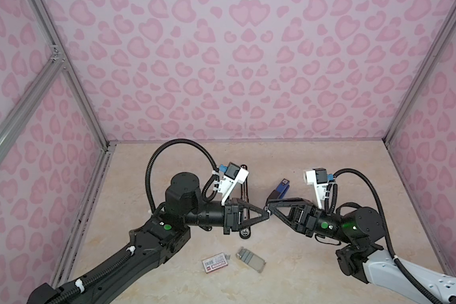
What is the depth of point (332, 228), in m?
0.649
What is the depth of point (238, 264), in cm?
90.1
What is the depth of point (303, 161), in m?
1.175
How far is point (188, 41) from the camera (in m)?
0.946
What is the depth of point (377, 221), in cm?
59.3
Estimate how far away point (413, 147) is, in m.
1.126
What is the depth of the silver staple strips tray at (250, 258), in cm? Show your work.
Real size: about 9.4 cm
Edges: (237, 250), (263, 267)
Size in the image = sqrt((263 - 237)^2 + (267 - 250)^2) = 31 px
Focal length: about 300 px
Depth = focal length * real size / size in the image = 300 * 9.4 / 31 = 91.0 cm
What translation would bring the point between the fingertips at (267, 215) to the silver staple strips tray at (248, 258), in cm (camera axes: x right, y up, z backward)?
-2.8, -17.1, -24.9
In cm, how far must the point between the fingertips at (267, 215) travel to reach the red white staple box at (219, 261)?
31.2
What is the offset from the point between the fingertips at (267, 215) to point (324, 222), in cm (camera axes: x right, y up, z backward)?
12.1, -1.2, 1.5
